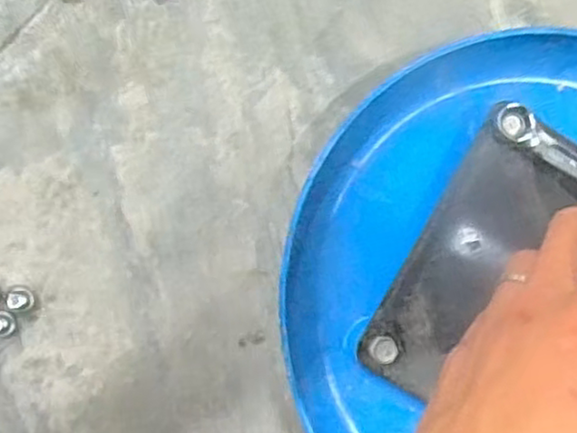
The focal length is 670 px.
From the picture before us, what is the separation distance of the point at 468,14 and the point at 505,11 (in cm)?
2.4

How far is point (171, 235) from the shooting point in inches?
14.47

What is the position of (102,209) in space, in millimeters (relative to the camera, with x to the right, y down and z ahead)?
(-101, -4, 364)

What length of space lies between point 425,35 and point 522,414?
0.833 feet

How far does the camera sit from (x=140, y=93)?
37.1 centimetres

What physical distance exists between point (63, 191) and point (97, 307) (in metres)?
0.065

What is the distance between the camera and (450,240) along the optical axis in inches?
14.22

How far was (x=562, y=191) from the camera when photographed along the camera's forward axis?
0.358 meters

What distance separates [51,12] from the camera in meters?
0.368

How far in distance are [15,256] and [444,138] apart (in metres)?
0.244

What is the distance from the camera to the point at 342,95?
38.4cm

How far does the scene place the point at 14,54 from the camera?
1.197 feet

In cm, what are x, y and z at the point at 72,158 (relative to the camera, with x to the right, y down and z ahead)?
(-11.8, -3.2, 36.4)

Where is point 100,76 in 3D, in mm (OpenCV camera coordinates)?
(-104, -77, 369)

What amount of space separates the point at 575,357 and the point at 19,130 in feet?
0.967

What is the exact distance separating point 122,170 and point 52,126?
0.045 metres

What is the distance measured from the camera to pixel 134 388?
0.359m

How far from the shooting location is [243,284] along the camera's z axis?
1.209 feet
